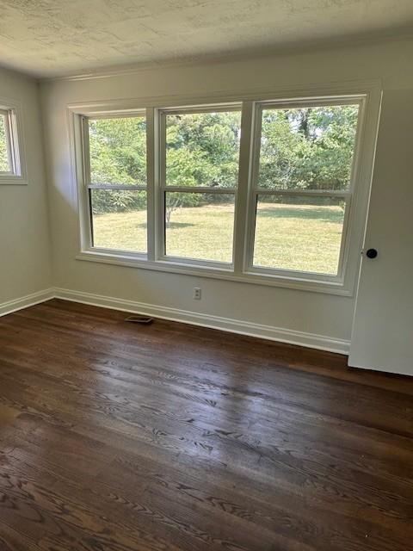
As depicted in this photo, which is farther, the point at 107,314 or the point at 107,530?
the point at 107,314

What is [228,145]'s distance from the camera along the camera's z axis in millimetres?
3061

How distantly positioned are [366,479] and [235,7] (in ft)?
8.92

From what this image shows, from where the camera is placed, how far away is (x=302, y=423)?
2057mm

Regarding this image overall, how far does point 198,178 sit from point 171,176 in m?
0.30

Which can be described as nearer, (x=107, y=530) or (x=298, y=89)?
(x=107, y=530)

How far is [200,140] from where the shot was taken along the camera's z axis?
10.4ft

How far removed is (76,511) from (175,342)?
1.72m

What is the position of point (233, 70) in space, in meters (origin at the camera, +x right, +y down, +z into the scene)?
(0.23, -1.73, 2.85)

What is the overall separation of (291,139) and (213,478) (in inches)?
100

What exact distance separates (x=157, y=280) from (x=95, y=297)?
2.95 feet

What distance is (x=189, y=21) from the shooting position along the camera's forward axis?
7.27ft

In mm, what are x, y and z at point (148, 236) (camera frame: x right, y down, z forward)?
(-609, -410, 3529)

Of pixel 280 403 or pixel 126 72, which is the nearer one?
pixel 280 403

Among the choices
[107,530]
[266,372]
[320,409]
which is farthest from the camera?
[266,372]

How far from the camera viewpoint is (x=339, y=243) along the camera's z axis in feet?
9.44

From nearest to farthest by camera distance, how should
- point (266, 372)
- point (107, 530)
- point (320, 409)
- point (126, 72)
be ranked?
point (107, 530) → point (320, 409) → point (266, 372) → point (126, 72)

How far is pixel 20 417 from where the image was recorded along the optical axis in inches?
79.5

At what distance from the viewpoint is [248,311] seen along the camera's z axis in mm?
3254

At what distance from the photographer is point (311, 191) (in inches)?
112

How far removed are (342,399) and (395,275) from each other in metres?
1.00

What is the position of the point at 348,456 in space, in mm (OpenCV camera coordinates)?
(755, 966, 1797)

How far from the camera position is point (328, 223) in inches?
113
